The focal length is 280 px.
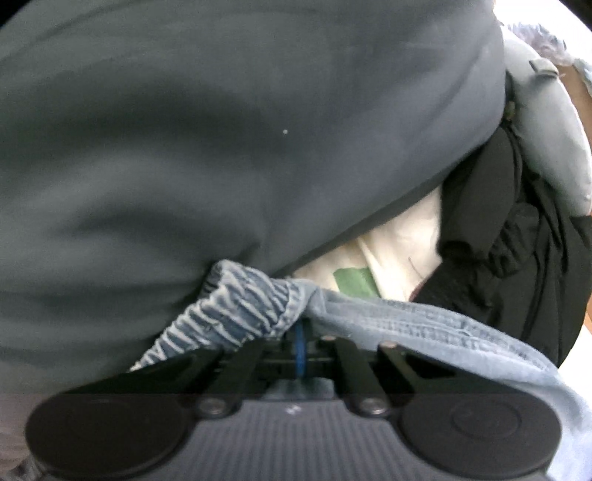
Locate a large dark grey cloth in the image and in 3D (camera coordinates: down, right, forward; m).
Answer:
[221,129], at (-0.038, -0.022, 0.074)

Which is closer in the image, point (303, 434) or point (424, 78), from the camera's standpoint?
point (303, 434)

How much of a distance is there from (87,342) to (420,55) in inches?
7.30

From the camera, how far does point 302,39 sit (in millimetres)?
67

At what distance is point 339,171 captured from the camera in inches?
4.71

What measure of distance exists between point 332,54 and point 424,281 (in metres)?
0.169

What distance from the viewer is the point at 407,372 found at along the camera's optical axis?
7.1 centimetres

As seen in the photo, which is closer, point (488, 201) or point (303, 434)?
point (303, 434)

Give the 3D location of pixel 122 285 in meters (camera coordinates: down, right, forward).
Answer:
(0.010, -0.057, 0.078)

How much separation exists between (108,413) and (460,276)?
22.1 cm

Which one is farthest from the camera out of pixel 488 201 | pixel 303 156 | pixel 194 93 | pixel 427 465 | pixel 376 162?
pixel 488 201

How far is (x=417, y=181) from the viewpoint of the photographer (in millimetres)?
154

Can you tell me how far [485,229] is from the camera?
0.170m

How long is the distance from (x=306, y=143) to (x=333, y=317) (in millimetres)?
82

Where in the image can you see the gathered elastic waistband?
[236, 307]

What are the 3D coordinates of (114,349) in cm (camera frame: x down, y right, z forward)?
(3.7, -7.2, 8.8)

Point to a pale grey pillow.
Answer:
(547, 133)

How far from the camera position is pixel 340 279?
19.6 centimetres

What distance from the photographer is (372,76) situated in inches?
3.61

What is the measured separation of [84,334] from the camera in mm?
74
